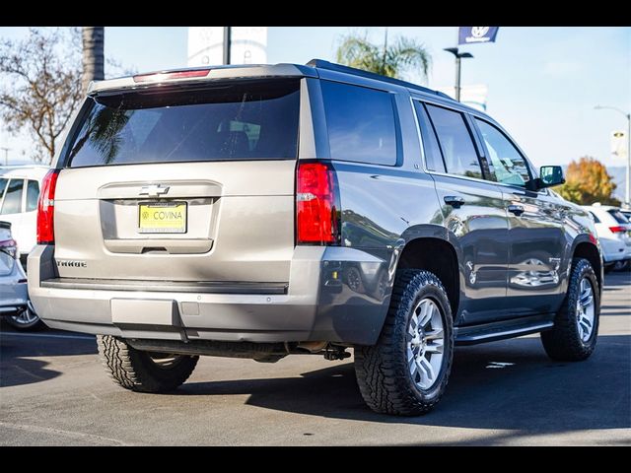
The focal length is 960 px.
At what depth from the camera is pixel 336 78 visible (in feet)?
18.0

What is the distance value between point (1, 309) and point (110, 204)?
3482 mm

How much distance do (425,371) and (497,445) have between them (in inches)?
34.7

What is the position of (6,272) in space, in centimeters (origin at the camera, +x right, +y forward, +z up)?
(-280, 865, -33)

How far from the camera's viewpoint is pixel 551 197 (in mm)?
7949

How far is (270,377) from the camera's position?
7.24 m

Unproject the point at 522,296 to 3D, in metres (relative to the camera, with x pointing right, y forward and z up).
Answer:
(1.55, 7.14, -0.45)

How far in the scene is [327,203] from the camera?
16.3 ft

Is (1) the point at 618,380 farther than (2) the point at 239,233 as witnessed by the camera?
Yes

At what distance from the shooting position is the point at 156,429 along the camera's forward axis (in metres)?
5.41

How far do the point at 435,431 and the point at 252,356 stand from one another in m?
1.11

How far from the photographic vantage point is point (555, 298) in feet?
25.3

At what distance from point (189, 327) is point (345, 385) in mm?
2072

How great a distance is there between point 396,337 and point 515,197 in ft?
7.40

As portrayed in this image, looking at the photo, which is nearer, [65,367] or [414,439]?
[414,439]

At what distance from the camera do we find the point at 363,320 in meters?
5.15

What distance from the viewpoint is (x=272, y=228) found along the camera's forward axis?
197 inches

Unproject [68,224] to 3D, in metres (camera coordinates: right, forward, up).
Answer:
(-1.46, 5.63, 0.07)

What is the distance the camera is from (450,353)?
5.98 m

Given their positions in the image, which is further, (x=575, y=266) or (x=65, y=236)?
(x=575, y=266)

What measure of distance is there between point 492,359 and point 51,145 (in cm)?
2094
